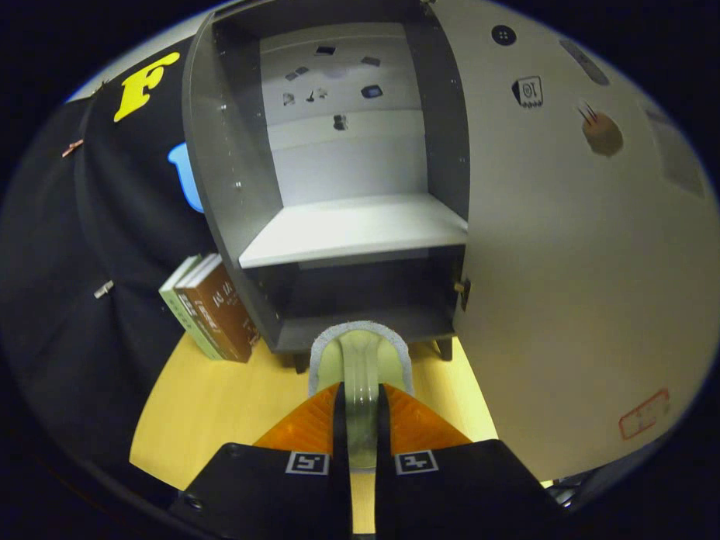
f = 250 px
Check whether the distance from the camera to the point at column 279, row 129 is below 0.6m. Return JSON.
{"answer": true}
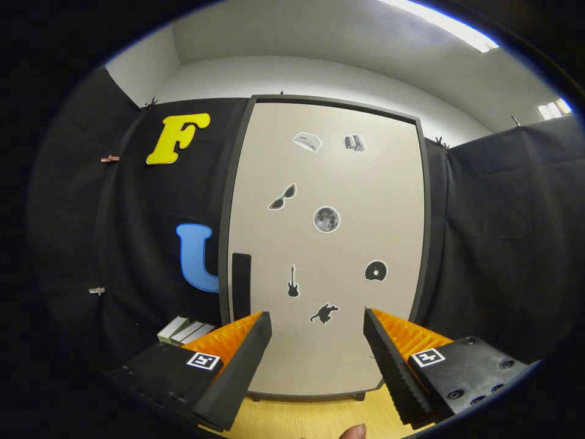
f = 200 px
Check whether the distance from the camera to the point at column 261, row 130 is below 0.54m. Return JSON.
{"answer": true}
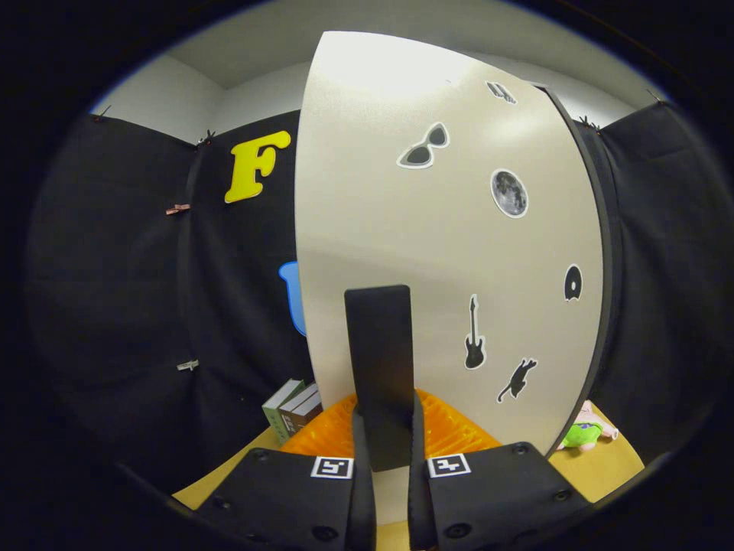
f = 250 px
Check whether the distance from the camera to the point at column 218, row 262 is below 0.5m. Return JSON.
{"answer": false}
